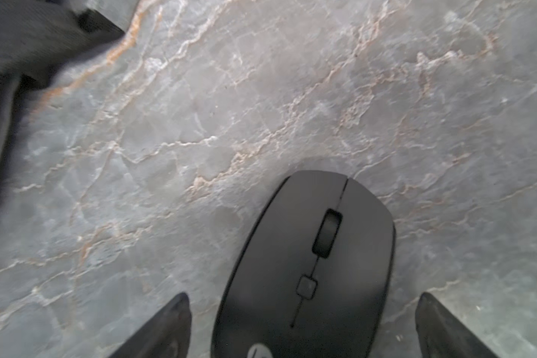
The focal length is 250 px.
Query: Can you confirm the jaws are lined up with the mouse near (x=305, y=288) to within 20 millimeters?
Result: yes
